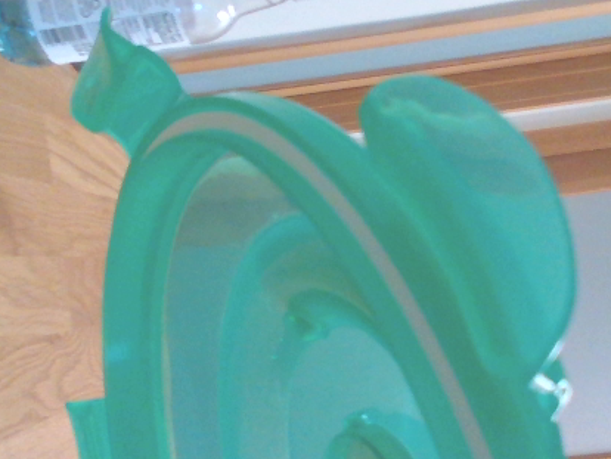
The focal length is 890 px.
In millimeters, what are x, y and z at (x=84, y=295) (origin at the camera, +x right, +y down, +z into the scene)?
(-168, 51, 687)

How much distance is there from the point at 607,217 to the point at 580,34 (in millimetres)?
224

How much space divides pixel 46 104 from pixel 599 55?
60.1 centimetres

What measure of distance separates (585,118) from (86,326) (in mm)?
611

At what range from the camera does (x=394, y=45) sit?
0.94 metres

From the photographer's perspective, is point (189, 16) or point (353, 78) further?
point (353, 78)

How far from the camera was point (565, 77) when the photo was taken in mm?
968

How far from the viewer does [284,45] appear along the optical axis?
936 mm

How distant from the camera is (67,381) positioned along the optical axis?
63.1 centimetres

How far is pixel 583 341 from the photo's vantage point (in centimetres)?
107.7

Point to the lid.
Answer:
(328, 369)

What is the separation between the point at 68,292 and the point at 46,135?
116 mm

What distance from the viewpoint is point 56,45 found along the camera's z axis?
0.57 metres

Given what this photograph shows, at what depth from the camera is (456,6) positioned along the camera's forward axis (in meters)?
0.90

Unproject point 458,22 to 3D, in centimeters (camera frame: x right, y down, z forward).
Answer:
(15.7, -21.3, 92.3)

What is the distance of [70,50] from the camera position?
1.889ft

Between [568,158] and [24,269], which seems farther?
[568,158]
